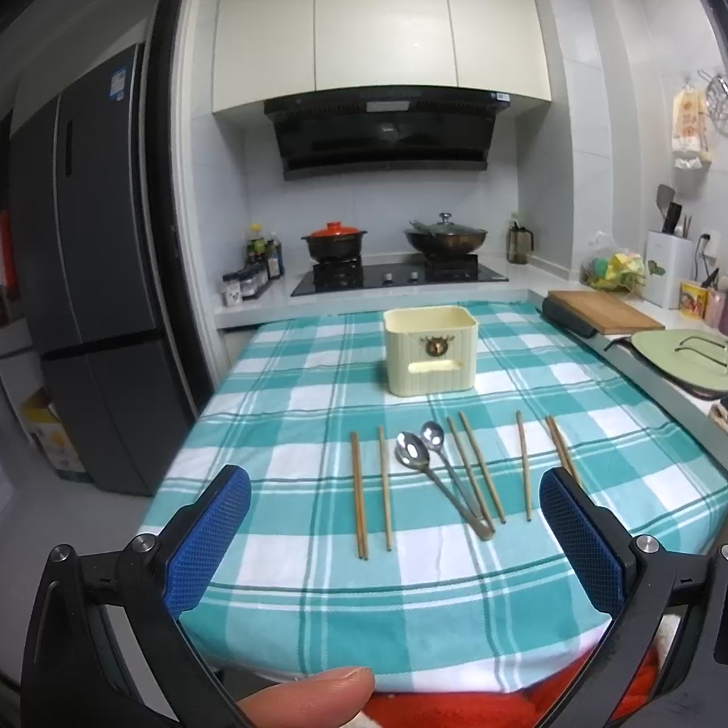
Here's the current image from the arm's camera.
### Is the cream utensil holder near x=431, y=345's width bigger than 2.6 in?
yes

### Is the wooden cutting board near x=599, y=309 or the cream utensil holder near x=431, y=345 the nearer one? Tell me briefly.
Looks like the cream utensil holder.

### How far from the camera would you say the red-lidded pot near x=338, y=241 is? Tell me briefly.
I'd say 46.2 in.

